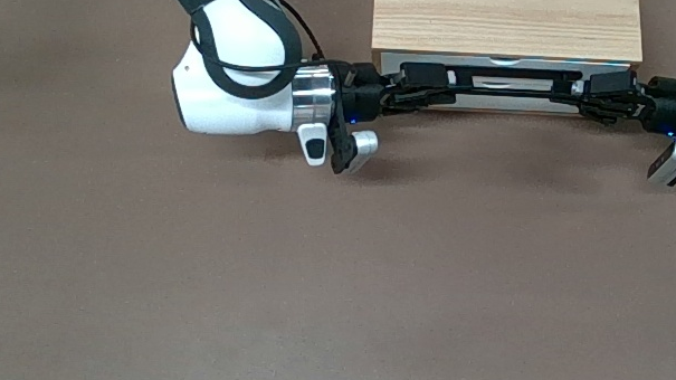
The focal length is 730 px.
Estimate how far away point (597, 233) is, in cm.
107.2
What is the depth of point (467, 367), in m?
1.013
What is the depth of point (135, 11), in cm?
119.1
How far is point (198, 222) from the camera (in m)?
1.075
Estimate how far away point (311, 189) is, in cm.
109.4
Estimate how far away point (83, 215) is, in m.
1.082
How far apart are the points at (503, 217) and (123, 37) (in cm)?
66.7
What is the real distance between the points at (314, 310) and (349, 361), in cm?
8.6
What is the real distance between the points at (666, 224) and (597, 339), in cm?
20.1
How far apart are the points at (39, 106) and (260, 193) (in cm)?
38.0
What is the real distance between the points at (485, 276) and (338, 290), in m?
0.213
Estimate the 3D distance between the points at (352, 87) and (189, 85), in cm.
19.0
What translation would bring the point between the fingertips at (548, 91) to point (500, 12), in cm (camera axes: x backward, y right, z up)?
2.1, -6.7, 10.0
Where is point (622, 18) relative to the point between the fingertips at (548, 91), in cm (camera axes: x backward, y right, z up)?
2.6, 9.1, 9.2
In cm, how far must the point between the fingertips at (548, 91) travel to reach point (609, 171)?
21.2
